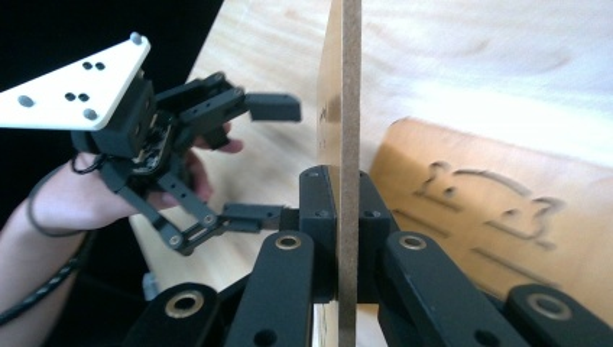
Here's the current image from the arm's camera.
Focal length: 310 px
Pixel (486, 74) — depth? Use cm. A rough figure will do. Somewhere near 18 cm.
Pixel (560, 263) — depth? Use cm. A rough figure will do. Somewhere near 14 cm.
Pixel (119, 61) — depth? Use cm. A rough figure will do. Somewhere near 17 cm.
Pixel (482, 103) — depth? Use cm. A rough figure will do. Somewhere near 18 cm.
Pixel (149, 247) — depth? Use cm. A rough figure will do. Somewhere near 43 cm.
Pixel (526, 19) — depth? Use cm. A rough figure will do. Somewhere near 17 cm.
